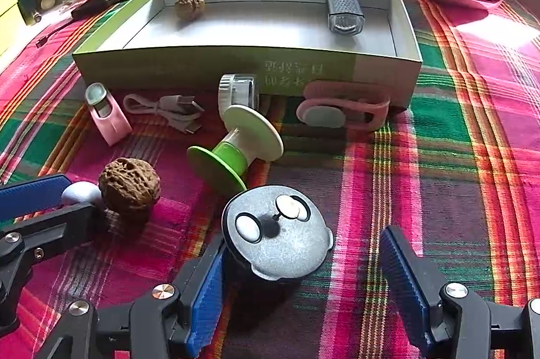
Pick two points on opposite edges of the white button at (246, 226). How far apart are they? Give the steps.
Physical size ~ 1.1 cm
Edge pixels: (237, 217), (259, 239)
Size in the image = sqrt((259 - 237)**2 + (239 - 217)**2) = 31 px
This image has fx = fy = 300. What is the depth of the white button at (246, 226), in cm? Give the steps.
Depth = focal length * physical size / size in the image = 300 * 1.1 / 31 = 10.6 cm
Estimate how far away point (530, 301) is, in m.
0.061
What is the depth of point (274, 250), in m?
0.102
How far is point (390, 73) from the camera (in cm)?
15.9
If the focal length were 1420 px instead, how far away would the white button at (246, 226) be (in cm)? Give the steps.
Depth = focal length * physical size / size in the image = 1420 * 1.1 / 31 = 50.4 cm
